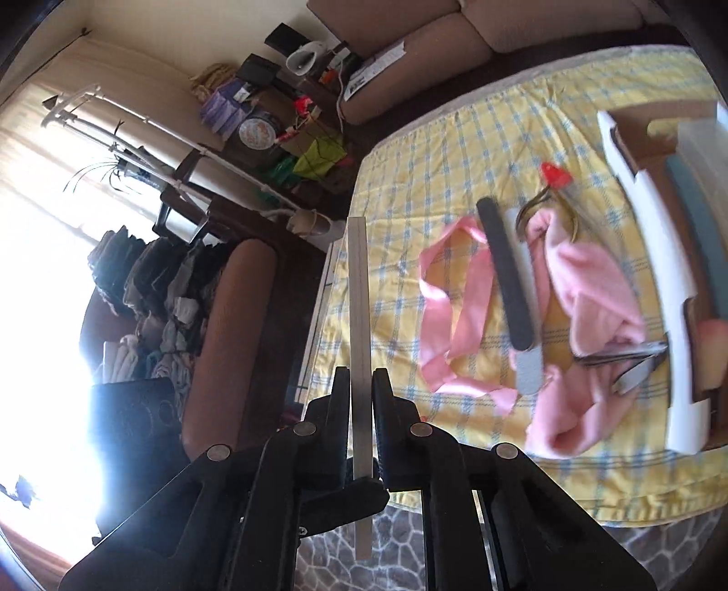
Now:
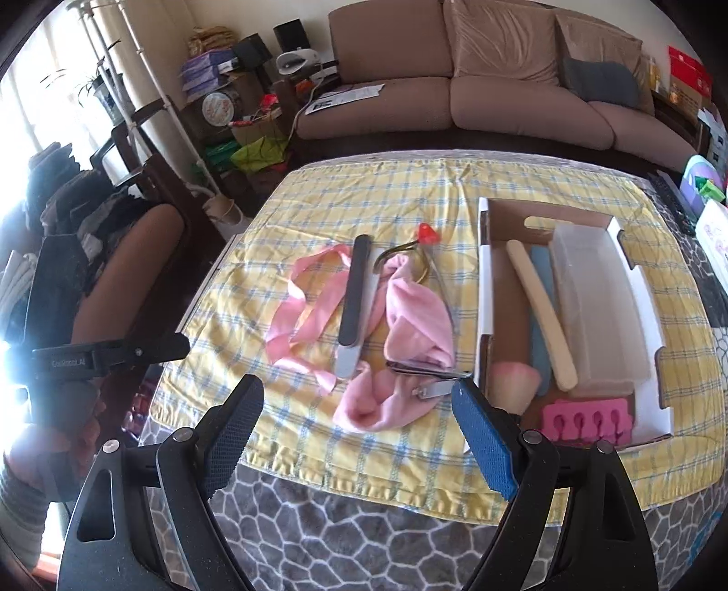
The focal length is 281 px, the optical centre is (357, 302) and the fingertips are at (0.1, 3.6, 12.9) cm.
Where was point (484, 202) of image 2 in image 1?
[606, 117]
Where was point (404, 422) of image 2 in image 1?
[610, 430]
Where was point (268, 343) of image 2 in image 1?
[423, 367]
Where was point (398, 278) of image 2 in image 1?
[559, 243]
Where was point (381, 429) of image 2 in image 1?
[588, 447]
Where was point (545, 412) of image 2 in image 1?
out of view
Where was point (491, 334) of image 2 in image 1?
[693, 295]
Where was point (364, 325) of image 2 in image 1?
[536, 316]
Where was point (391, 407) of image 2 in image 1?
[596, 418]
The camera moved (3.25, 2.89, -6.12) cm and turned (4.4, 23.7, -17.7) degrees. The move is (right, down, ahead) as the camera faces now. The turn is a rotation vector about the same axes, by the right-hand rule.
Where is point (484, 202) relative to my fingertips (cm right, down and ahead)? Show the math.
Match in image 1: (606, 117)
Lens distortion: too large to triangulate
Estimated depth ≈ 26.4 cm
Right of the camera ≈ 13.6 cm
Down from the camera ≈ -10.7 cm
Offset = (right, down, depth) - fingertips = (13.6, -10.7, 26.4) - (0.1, 3.6, 12.9) = (13.5, -14.3, 13.5) cm
If I closed now, would that point be between the fingertips? no
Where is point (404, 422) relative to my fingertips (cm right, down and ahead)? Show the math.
Match in image 1: (610, 430)
Lens distortion: too large to triangulate
Estimated depth ≈ 20.4 cm
Right of the camera ≈ 3.7 cm
Down from the camera ≈ 9.4 cm
Offset = (right, down, depth) - fingertips = (3.7, 9.4, 20.4) - (0.1, 3.6, 12.9) = (3.6, 5.8, 7.5) cm
If I closed now, would that point be between the fingertips? no
